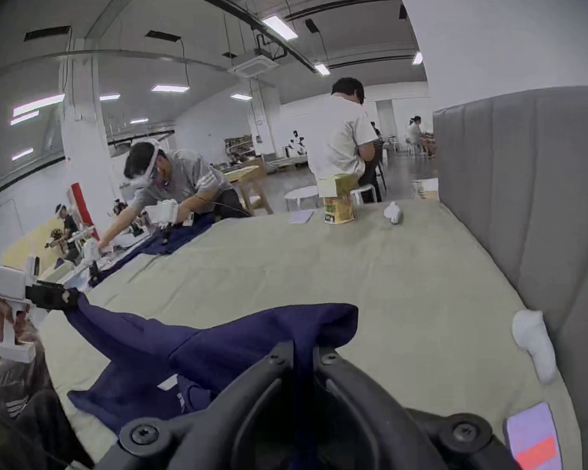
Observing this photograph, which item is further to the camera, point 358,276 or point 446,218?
point 446,218

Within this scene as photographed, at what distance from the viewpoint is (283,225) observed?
0.927 metres

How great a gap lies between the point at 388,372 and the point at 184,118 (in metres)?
11.873

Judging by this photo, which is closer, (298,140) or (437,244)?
(437,244)

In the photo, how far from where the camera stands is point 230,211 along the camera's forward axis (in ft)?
4.236

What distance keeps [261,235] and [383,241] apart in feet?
1.543

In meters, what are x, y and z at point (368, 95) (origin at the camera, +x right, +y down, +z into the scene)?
(2.709, -5.294, 6.909)

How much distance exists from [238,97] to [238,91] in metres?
0.467

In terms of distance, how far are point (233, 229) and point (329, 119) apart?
836 millimetres

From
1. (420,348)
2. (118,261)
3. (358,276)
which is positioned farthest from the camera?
(118,261)

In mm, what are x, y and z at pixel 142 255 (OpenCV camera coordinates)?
(-866, 101, 1057)

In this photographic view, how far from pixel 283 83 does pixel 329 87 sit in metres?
1.827

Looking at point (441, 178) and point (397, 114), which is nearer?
point (441, 178)

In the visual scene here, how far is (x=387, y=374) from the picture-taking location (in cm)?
24.5

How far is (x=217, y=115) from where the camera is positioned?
8.639 meters

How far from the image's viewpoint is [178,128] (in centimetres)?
927.5

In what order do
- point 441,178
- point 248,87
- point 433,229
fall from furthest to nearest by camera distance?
point 248,87 → point 441,178 → point 433,229

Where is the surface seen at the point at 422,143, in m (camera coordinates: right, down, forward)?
(3.879, -2.885, 5.639)

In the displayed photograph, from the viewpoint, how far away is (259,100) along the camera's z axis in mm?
8001

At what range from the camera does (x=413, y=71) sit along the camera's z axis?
5.886 metres

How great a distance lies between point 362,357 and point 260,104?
31.954 ft

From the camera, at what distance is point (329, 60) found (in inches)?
262.00

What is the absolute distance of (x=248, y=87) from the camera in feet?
25.650
